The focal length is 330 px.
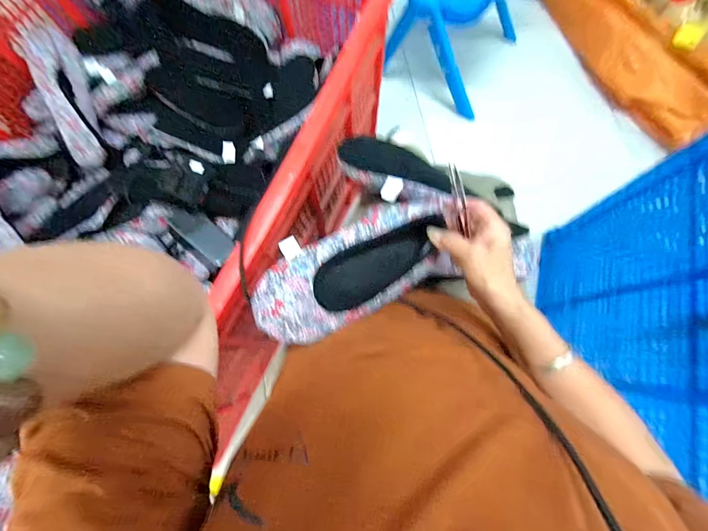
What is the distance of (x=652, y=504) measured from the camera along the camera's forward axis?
19.3cm

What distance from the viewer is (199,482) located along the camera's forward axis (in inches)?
6.78

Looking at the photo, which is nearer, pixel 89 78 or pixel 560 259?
pixel 89 78

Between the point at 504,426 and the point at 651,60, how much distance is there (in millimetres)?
1378

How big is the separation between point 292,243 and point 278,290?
0.060 m

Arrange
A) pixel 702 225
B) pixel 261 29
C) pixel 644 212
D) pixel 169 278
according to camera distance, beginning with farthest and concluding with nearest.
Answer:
pixel 261 29 > pixel 644 212 > pixel 702 225 > pixel 169 278

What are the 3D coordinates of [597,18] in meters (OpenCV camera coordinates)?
(0.813, -0.824, 1.093)

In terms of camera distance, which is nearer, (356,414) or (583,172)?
(356,414)

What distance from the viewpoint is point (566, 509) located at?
181mm

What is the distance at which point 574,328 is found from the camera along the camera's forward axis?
2.415 ft

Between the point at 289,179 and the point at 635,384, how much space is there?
65.3 cm

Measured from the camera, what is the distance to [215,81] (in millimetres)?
727

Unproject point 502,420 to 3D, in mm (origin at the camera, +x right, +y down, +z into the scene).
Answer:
(102, 106, 225)

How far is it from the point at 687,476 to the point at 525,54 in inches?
52.90

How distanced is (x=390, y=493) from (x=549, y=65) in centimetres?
151.5

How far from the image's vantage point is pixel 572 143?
4.056 ft

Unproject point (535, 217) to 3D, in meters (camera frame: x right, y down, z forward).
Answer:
(0.755, -0.200, 1.365)

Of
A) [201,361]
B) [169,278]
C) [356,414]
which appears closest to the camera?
[169,278]

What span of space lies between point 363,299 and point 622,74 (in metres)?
1.310

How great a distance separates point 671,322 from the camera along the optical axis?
1.694 ft

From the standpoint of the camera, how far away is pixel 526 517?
18.1 cm

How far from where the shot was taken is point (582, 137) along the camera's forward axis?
121.1cm

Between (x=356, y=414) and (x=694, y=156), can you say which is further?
(x=694, y=156)
